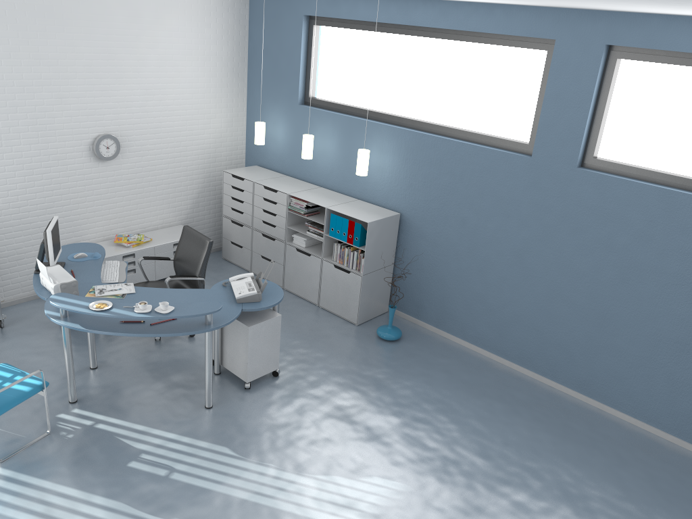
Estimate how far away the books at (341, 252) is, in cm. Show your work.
Endpoints: (341, 242), (339, 264)
Actual size: about 23.2 cm
Size in the image = sqrt((341 - 339)^2 + (264 - 242)^2) = 22 px
Focal length: about 600 px
Depth = focal length * actual size / size in the image = 600 * 23.2 / 22 = 632.7 cm
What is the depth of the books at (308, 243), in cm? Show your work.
Endpoints: (293, 239), (320, 243)
Actual size: about 31.1 cm
Size in the image = sqrt((320 - 293)^2 + (243 - 239)^2) = 27 px
Depth = focal length * actual size / size in the image = 600 * 31.1 / 27 = 691.1 cm
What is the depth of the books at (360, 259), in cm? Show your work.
Endpoints: (362, 249), (360, 272)
Actual size: about 23.6 cm
Size in the image = sqrt((362 - 360)^2 + (272 - 249)^2) = 23 px
Depth = focal length * actual size / size in the image = 600 * 23.6 / 23 = 615.7 cm
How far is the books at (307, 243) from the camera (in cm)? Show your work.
Endpoints: (292, 241), (320, 242)
Actual size: about 31.6 cm
Size in the image = sqrt((320 - 292)^2 + (242 - 241)^2) = 28 px
Depth = focal length * actual size / size in the image = 600 * 31.6 / 28 = 677.1 cm
